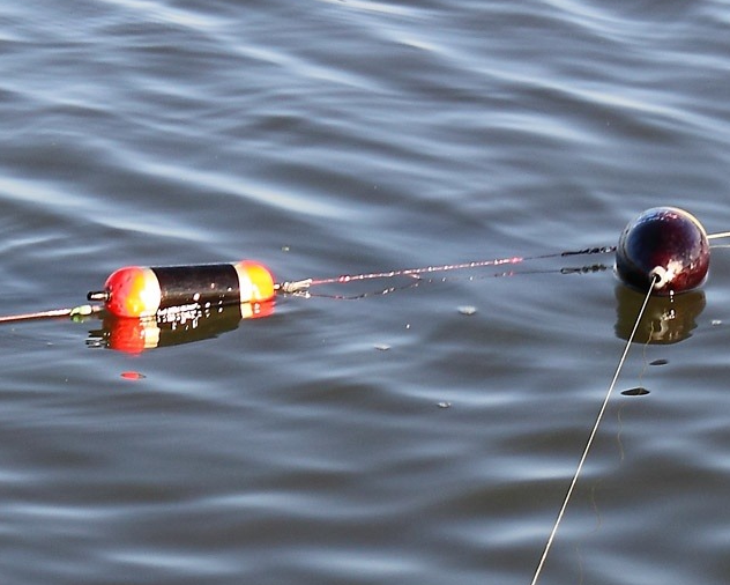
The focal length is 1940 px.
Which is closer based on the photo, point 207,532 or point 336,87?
point 207,532

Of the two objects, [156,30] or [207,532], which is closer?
[207,532]

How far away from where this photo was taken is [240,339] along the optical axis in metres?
6.31

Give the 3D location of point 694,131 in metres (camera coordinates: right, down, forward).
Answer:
(1.29, -0.63, 7.57)

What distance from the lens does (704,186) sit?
7161 millimetres

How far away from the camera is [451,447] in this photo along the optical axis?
18.5 ft

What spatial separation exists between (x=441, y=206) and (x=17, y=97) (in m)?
1.92

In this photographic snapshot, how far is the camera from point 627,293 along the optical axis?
6500mm

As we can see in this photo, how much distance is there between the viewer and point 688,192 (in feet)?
23.4

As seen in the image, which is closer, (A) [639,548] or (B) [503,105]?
(A) [639,548]

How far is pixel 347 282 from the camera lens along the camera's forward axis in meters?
6.55

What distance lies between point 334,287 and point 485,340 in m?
0.60

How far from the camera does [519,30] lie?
8.52m

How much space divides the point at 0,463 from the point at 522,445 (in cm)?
150

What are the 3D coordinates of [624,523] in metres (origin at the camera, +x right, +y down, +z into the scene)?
(0.71, 0.63, 5.28)

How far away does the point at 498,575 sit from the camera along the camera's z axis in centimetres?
507

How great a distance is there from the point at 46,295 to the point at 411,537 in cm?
187

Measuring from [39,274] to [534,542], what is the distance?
2.25 metres

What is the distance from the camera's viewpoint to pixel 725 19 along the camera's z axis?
8589 millimetres

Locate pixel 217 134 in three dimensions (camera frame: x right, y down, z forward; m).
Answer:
(-0.57, -0.61, 7.59)

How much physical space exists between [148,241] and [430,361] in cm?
124
